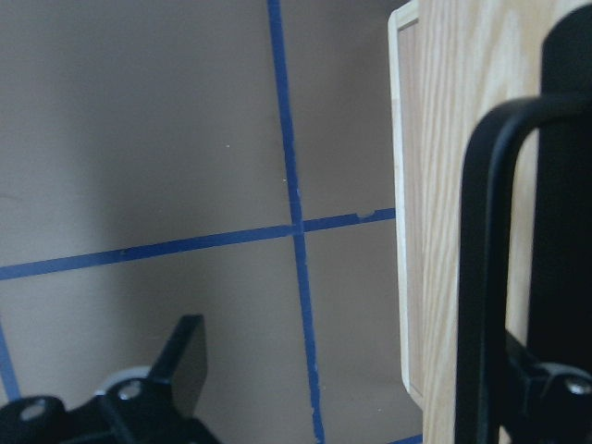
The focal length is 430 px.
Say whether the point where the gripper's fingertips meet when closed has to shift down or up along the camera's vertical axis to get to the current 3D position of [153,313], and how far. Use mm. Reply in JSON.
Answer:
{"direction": "down", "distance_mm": 37}

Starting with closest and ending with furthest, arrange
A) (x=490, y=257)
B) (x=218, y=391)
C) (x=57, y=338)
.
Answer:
(x=490, y=257) < (x=57, y=338) < (x=218, y=391)

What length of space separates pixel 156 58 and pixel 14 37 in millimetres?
93

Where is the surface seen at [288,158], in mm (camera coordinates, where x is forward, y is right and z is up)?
(356, -13, 51)

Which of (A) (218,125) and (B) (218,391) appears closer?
(A) (218,125)

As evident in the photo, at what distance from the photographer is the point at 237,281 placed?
366 millimetres

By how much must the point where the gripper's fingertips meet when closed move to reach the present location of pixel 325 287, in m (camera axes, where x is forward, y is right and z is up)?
(0.228, 0.008, -0.021)

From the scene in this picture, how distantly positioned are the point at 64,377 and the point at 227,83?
267 mm

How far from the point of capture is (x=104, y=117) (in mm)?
316

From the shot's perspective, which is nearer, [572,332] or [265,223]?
[572,332]

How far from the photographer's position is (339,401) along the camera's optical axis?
1.359 ft

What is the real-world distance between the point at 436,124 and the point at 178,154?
7.67 inches

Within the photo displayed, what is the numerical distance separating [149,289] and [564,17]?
0.319 m

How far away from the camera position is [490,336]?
11.1cm

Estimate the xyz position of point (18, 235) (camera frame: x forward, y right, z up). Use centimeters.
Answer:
(31.7, -21.0, -1.1)

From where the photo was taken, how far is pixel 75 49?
303mm

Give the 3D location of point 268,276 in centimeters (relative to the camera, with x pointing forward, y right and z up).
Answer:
(37.2, -3.0, -4.8)

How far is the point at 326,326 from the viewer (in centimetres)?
39.5

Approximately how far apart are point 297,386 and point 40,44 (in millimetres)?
342

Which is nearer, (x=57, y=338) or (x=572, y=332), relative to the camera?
(x=572, y=332)

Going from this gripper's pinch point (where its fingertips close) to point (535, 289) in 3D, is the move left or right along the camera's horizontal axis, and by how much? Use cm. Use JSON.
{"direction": "right", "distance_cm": 7.1}

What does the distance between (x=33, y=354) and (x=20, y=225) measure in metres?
0.103

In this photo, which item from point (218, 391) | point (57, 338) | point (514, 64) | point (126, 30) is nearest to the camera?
point (514, 64)

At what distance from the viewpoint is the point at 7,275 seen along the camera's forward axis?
32.0 cm

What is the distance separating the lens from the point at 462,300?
4.62 inches

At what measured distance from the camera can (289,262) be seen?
14.72 inches

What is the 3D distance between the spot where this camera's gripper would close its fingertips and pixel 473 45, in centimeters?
14.4
